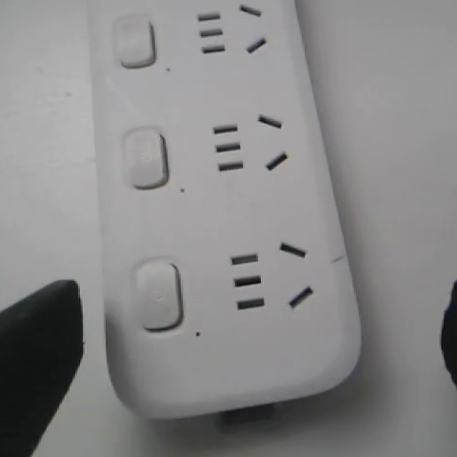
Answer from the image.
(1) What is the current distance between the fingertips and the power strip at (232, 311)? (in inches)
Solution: About 0.4 inches
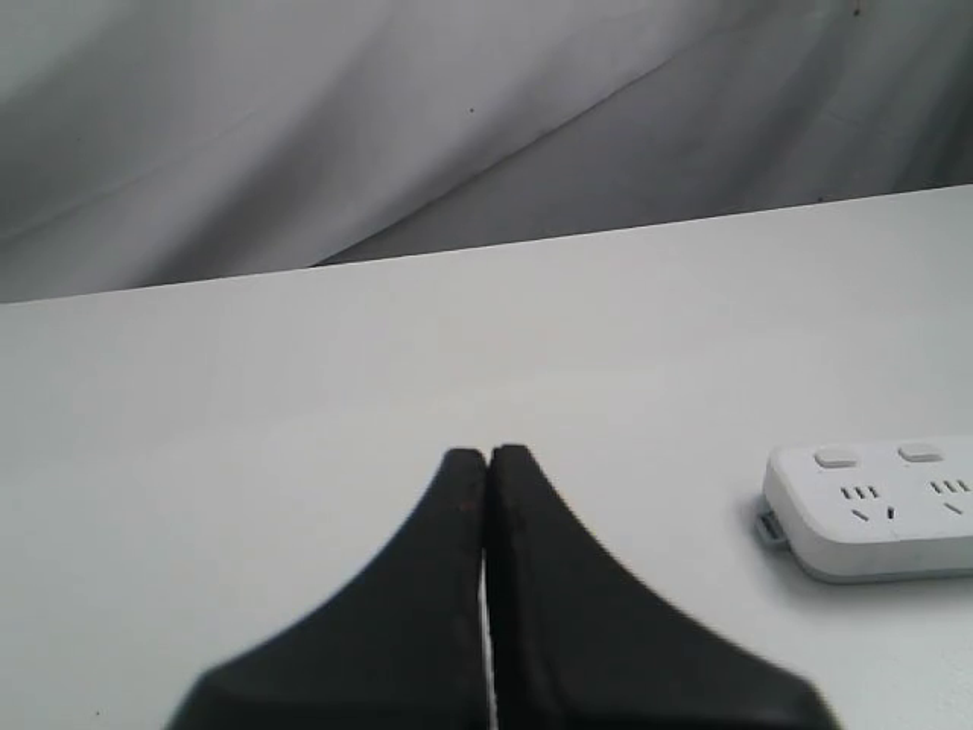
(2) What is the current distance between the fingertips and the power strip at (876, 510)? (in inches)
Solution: About 11.1 inches
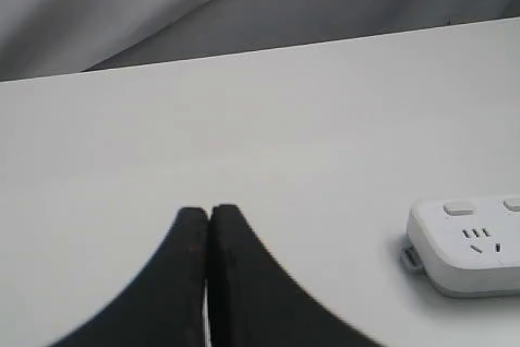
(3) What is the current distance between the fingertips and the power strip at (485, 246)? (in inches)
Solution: About 11.0 inches
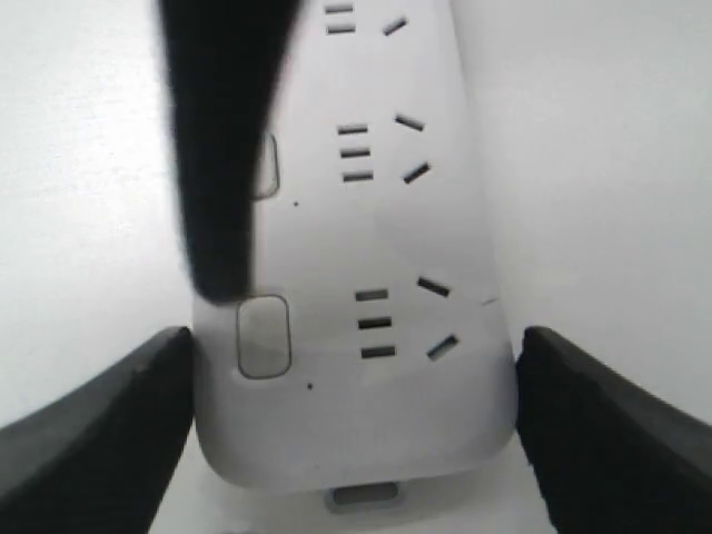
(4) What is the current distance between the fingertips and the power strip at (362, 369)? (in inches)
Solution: About 0.3 inches
